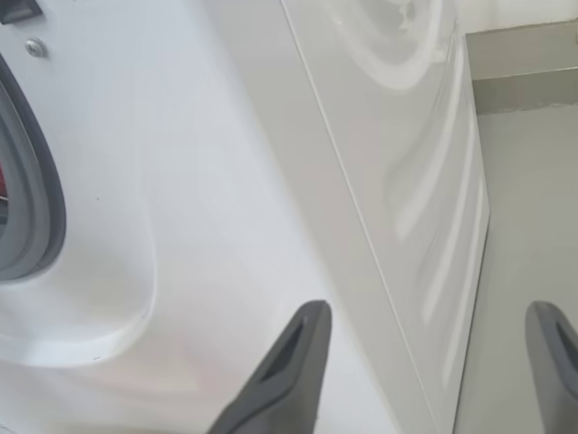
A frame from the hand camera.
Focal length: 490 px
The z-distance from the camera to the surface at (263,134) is 20 centimeters.
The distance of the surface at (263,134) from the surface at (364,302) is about 12 centimeters.
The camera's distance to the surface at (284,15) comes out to 21 centimeters.
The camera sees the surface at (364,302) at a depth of 27 centimeters.
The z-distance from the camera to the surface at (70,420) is 51 centimeters.
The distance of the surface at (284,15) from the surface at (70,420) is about 46 centimeters.
